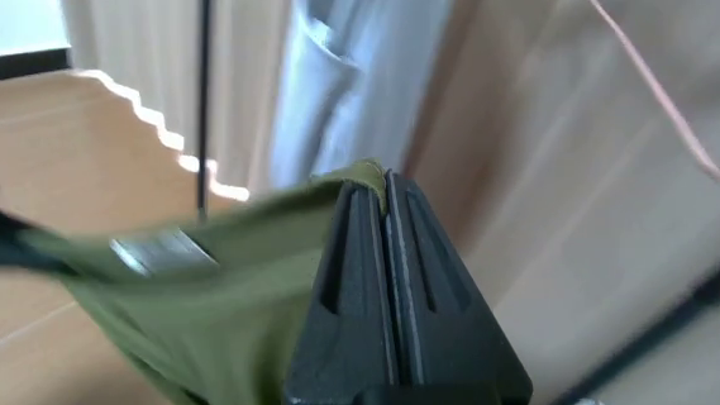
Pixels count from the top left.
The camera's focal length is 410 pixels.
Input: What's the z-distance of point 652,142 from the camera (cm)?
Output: Roughly 53.1 centimetres.
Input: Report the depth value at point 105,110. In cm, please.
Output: Roughly 138.8 centimetres.
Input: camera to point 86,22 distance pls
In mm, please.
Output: Roughly 1120 millimetres.
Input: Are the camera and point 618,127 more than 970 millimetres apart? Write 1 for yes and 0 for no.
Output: 0
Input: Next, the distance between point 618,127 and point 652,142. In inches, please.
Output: Roughly 1.7 inches.
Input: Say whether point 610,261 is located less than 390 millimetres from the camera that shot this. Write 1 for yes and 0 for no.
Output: 0
